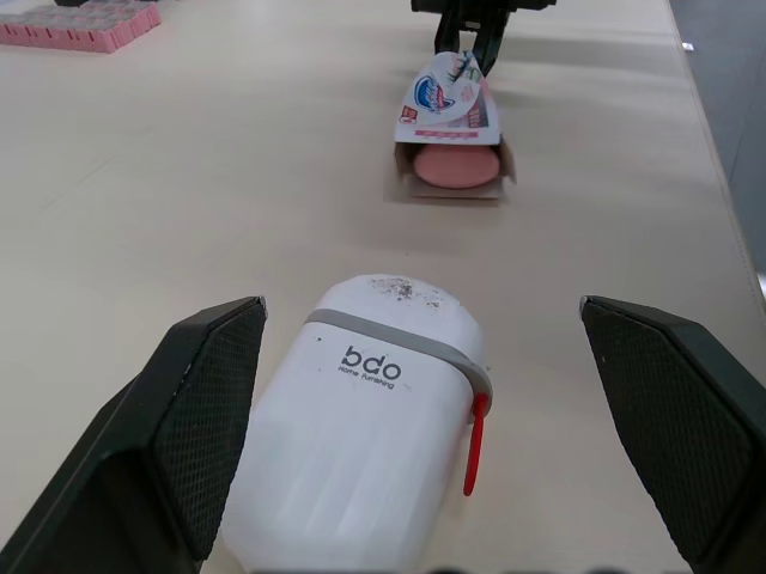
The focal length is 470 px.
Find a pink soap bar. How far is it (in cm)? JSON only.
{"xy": [455, 165], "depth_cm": 26.7}
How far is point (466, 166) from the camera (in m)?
0.27
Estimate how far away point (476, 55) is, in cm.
35.9
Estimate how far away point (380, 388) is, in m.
0.14
